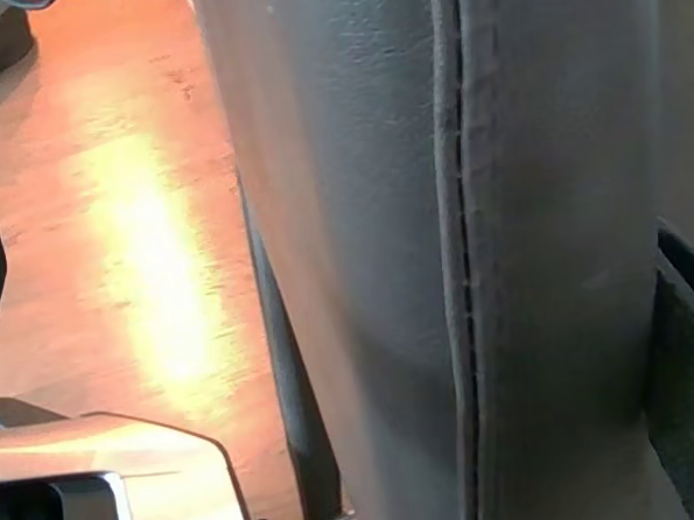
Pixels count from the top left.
Tell me the distance from the viewpoint to point (x=177, y=99). Roughly is fine. Don't use digits.
One hundred fifty-nine centimetres.
Quick one: depth of point (x=97, y=264)? Roughly is fine. Don't use digits.
One hundred twenty centimetres.
How far is point (x=97, y=264) from point (x=36, y=103)? Roughly is fine. Don't use digits.
Sixty-nine centimetres.
What depth would a depth sensor at the camera report for point (x=96, y=331)? Roughly is fine. Don't use digits.
One hundred eight centimetres.
Which one is less deep in the scene, point (x=125, y=336) or point (x=36, y=103)?
Point (x=125, y=336).
Guess how far point (x=233, y=379) is from the lens. Roughly is fine. Don't use digits.
Ninety-nine centimetres.
Distance from point (x=233, y=379) to point (x=177, y=99)? Roughly is fine. Don't use digits.
Eighty-two centimetres.
Say the depth of point (x=90, y=58). Roughly is fine. Don't use digits.
One hundred eighty-four centimetres.
